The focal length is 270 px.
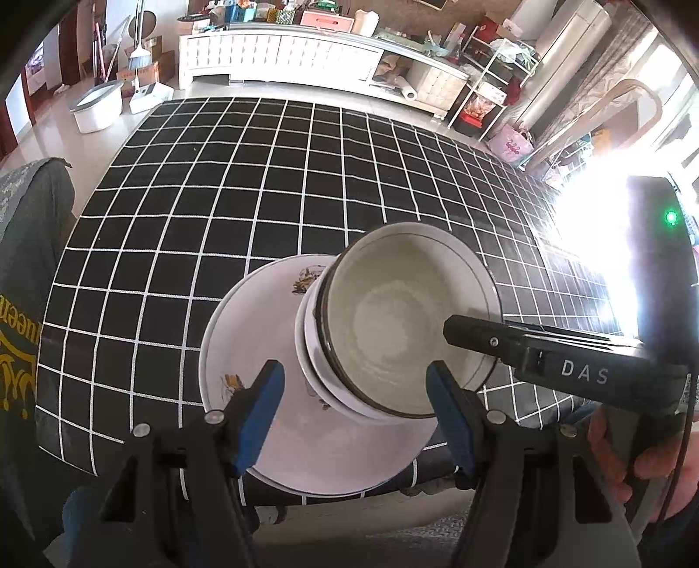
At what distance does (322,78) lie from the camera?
1.134 m

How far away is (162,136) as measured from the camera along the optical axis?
253mm

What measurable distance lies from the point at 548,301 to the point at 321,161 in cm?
37.0

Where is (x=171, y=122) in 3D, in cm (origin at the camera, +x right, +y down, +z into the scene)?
(-27.5, -25.8, 26.9)

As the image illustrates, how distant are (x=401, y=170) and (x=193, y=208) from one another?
0.268m

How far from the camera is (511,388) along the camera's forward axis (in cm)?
23.5

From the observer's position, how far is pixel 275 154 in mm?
286

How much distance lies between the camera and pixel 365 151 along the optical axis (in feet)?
1.104

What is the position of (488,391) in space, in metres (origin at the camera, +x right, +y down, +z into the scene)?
(0.131, 0.096, 0.227)

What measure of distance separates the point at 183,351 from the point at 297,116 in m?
0.360

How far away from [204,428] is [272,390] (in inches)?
1.34

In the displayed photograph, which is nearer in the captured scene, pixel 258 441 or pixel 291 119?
pixel 258 441

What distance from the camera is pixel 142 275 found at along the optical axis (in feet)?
0.584

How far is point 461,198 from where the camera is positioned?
0.355m

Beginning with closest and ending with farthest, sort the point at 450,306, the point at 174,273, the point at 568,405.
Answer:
the point at 450,306, the point at 174,273, the point at 568,405

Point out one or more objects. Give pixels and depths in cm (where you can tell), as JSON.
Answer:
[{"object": "table", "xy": [174, 244], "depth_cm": 20.0}, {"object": "plate", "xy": [279, 437]}]

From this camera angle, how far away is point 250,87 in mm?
1060

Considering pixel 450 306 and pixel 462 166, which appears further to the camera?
pixel 462 166
